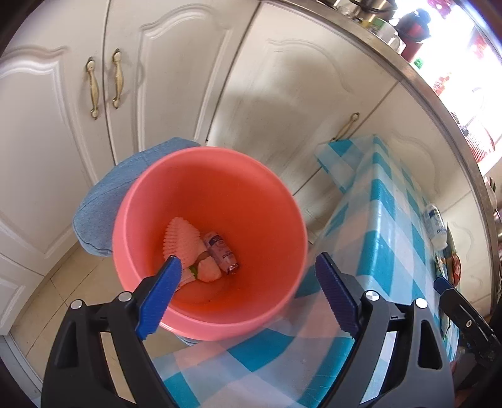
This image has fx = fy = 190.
width of the small crinkled pink wrapper?
=> 4.0 centimetres
In this picture, how far from the camera is the blue quilted cushion?
=> 19.8 centimetres
Tell me the distance between the blue quilted cushion @ (107, 201) and the small crinkled pink wrapper @ (221, 253).
=> 24.4 centimetres
What is the length of the small crinkled pink wrapper at its widest or tallest, whichever is longer?
=> 9.6 centimetres
